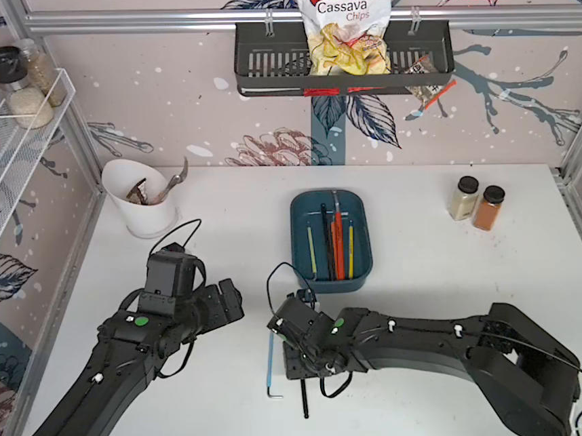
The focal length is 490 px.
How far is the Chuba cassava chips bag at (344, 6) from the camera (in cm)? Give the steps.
True size ≈ 15.7 cm
Edges: (299, 6), (390, 6)
Size in pixels = 390 - 299 = 91 px
Distance = focal length * true size / size in pixels = 490 * 15.7 / 91 = 84.5 cm
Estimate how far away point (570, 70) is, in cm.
109.0
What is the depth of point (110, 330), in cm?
58.1
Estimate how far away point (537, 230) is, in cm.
113.1
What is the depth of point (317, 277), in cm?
103.5
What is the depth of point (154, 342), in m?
0.570
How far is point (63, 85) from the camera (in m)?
0.932
